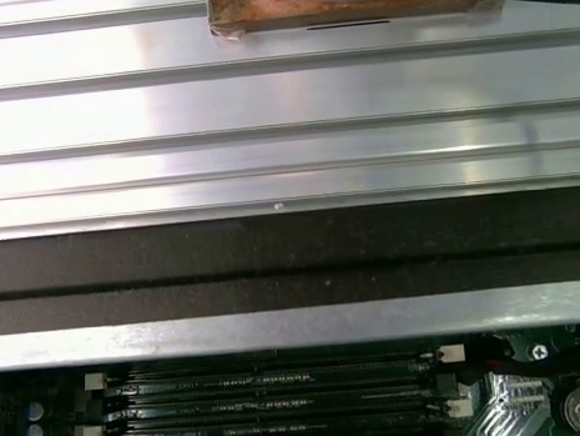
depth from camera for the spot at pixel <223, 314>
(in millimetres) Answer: I'd say 66 millimetres.
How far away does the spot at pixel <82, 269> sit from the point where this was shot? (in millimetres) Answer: 66 millimetres, roughly.
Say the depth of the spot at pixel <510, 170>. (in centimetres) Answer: The spot at pixel <510, 170> sits about 25.0 centimetres away.
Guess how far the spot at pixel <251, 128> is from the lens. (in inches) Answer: Roughly 10.3 inches from the viewpoint.
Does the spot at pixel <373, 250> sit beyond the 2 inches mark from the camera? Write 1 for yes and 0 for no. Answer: 1
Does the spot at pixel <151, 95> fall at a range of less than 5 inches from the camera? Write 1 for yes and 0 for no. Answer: 0
